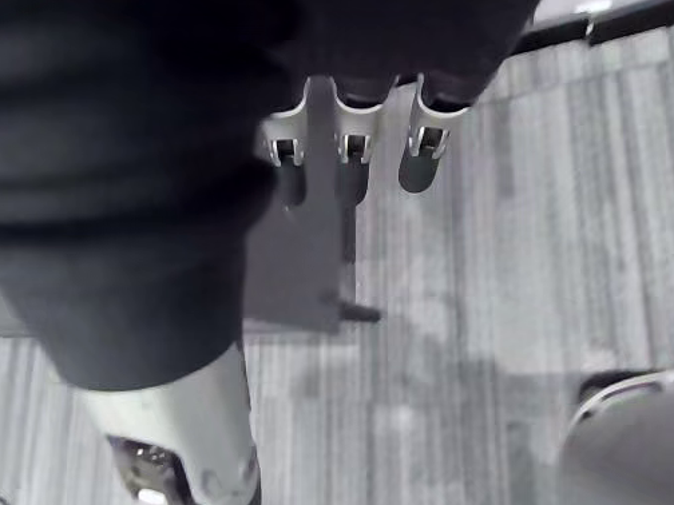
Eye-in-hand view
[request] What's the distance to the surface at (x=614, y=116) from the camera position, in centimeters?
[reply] 67.0 cm
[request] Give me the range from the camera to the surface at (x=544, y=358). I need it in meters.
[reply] 0.598 m
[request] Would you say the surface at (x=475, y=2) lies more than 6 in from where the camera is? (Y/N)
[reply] N
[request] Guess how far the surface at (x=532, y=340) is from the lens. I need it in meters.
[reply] 0.611 m
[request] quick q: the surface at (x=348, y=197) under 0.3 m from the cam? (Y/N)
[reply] Y
